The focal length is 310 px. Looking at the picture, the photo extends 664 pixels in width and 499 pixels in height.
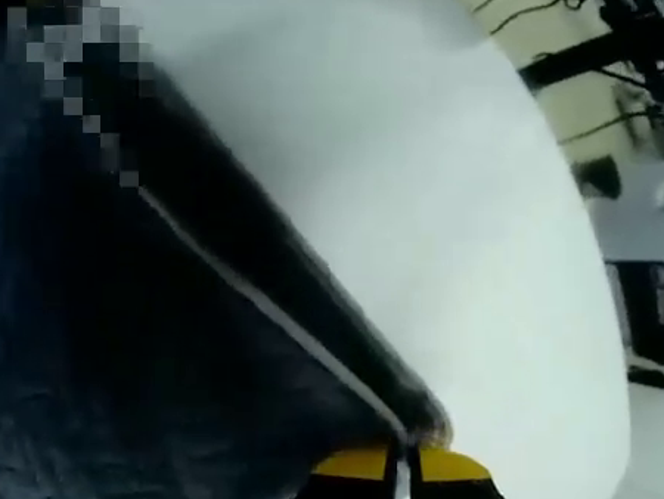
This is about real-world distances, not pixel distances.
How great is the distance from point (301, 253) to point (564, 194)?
0.701 feet

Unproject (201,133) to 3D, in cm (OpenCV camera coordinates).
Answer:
(-5.1, -4.5, 10.6)

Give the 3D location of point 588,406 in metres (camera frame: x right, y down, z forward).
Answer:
(0.255, 0.152, 0.207)

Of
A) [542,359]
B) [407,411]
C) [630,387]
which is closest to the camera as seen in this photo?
[407,411]

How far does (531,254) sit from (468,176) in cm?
7.1

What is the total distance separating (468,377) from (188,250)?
149 mm

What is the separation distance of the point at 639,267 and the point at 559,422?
66.78 inches

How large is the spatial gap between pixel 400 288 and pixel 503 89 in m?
0.17

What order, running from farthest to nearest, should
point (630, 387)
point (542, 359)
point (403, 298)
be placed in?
point (630, 387)
point (542, 359)
point (403, 298)

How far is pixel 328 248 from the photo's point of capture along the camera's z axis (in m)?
0.12

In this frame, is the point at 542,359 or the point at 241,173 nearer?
the point at 241,173

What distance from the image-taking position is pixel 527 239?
0.565 ft

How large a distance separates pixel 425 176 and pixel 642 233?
6.037 feet

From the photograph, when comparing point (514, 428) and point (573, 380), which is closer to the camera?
point (514, 428)

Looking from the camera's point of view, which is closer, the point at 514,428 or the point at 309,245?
the point at 309,245

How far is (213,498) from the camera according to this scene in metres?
0.09

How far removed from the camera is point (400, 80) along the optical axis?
0.14 meters

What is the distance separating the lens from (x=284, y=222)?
11.6cm

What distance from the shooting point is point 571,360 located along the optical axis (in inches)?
7.52

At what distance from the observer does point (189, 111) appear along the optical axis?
0.351 ft

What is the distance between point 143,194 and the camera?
3.80 inches

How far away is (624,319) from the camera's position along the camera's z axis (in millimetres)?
1312

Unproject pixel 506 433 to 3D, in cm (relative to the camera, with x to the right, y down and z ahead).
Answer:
(11.4, 12.1, 15.8)
